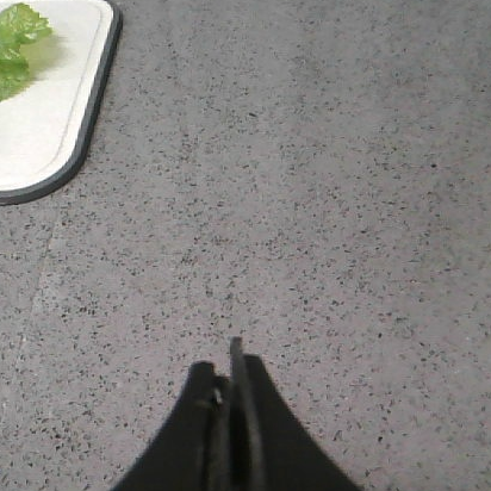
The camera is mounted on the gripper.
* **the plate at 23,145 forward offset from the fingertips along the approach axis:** 30 cm
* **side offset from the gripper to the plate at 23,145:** 14 cm left
